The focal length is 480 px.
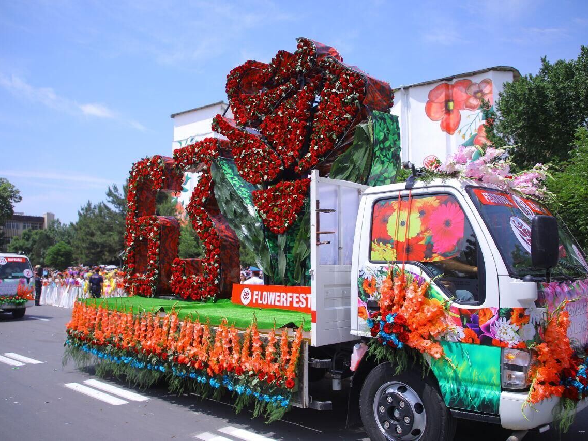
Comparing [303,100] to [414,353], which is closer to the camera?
[414,353]

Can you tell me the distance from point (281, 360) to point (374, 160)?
288 cm

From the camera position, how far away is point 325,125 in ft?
21.5

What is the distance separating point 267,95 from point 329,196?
122 inches

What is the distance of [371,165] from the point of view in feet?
20.3

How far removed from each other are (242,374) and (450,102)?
2475 centimetres

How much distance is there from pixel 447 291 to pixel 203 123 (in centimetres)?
3272

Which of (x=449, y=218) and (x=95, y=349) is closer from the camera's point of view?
(x=449, y=218)

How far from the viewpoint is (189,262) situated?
8296 mm

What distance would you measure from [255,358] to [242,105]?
172 inches

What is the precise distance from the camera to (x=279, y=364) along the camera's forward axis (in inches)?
181

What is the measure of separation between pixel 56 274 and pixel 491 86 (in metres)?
26.5

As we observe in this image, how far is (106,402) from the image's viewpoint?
20.9 feet

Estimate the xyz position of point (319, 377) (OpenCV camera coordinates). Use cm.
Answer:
(29, 179, 546)

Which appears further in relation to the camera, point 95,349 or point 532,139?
point 532,139

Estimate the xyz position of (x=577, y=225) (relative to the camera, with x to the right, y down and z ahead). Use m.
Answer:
(6.01, 0.10, 10.14)

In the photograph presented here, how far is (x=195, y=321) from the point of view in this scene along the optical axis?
577 cm

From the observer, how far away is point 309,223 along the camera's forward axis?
6.76m

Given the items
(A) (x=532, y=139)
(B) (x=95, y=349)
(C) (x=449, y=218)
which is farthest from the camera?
(A) (x=532, y=139)

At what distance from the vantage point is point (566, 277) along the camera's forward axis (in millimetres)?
3991

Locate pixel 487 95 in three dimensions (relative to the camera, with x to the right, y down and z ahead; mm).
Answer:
(10113, -6519, 25040)

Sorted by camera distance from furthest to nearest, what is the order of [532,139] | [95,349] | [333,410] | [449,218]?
[532,139]
[95,349]
[333,410]
[449,218]

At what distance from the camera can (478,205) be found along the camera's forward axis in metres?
3.92
